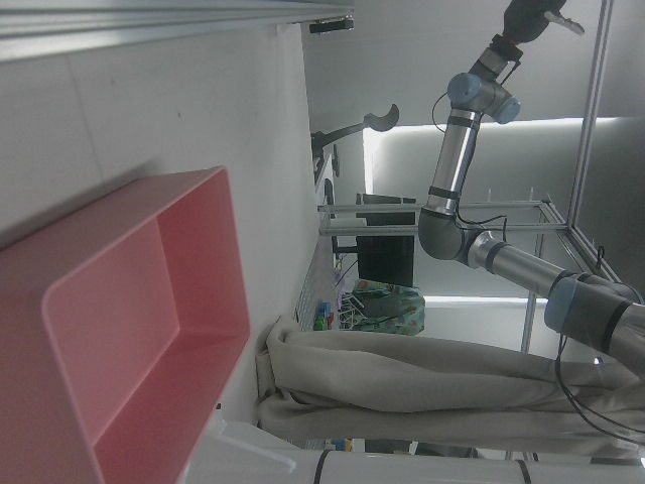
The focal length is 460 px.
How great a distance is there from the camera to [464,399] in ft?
3.131

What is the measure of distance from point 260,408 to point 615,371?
74.5 cm

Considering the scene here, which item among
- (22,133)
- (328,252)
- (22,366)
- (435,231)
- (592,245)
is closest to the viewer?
(22,366)

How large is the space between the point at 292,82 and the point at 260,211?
1.739 feet

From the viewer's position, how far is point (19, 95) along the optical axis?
1.225ft

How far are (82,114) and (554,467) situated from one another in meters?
0.677

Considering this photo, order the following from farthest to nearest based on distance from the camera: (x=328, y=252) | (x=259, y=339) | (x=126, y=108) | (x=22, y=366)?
1. (x=328, y=252)
2. (x=259, y=339)
3. (x=126, y=108)
4. (x=22, y=366)

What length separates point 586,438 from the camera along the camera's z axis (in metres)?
0.914

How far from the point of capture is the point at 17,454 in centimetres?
31.8

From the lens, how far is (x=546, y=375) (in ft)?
3.274

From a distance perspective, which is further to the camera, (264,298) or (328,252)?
(328,252)

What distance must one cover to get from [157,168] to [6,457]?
364 mm

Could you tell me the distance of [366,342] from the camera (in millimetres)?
1047

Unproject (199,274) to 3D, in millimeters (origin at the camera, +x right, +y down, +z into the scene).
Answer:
(-165, 46, 607)

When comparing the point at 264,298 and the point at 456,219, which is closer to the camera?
the point at 264,298

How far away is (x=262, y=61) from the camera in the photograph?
1.065 m

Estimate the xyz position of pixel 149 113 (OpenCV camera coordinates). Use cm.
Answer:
(-21.6, -15.6, 57.4)

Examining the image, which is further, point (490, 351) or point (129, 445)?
point (490, 351)

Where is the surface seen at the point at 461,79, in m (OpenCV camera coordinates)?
(0.341, -0.403, 1.165)

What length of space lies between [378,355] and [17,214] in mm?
773

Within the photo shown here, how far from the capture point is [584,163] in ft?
5.059

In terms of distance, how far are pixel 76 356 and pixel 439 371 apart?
77.4 cm

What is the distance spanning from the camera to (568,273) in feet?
3.583
